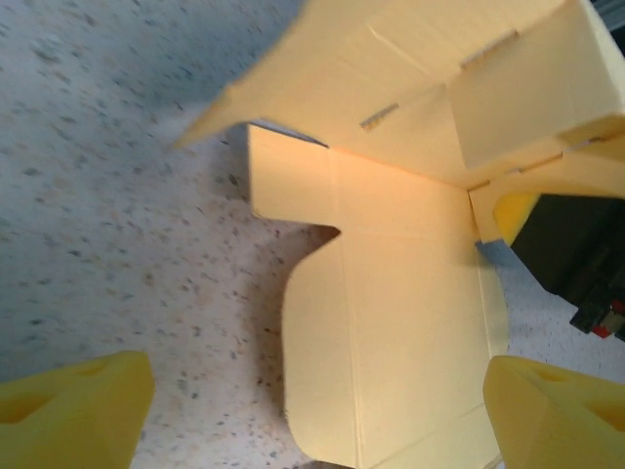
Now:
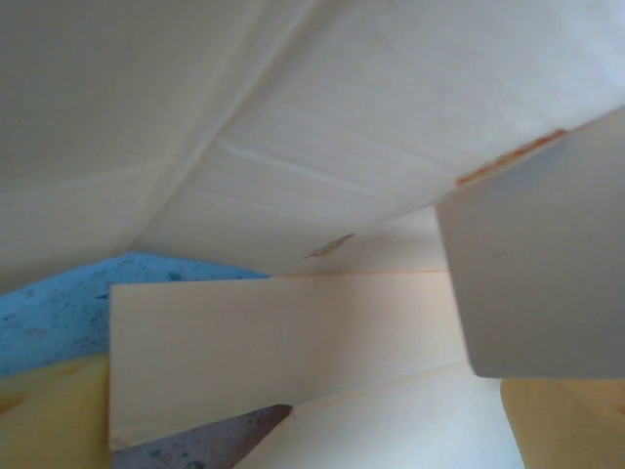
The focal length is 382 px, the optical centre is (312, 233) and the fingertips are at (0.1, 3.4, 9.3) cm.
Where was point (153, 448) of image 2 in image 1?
[256, 242]
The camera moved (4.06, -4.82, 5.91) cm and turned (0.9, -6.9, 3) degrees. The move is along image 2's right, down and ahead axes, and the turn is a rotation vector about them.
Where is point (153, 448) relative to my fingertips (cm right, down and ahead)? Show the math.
Match in image 1: (256, 242)
Lens distortion: small
With the camera's turn undone = (256, 242) rotated by (-0.9, 6.9, -3) degrees = (303, 250)
Disparity in y = 250 - 448 = -198 px
Pixels from centre = 250 - 233 = 17 px
Depth = (focal length * move down - pixels from centre * move ahead) / disparity = (382 * (-4.82) - 17 * 5.91) / (-198) = (-1841.24 - 100.47) / (-198) = -1941.71 / (-198) = 9.8 cm
Right of the camera = (x - centre x) * depth / focal length = (153 - 312) * 9.8 / 382 = -4.1 cm
Down from the camera = (y - centre y) * depth / focal length = (448 - 233) * 9.8 / 382 = 5.5 cm
From the fingertips = (right, down, depth) - fingertips = (-4.1, 5.5, 9.8) - (0.1, 3.4, 9.3) = (-4.2, 2.1, 0.5) cm
Would the fingertips close on that exact spot? no
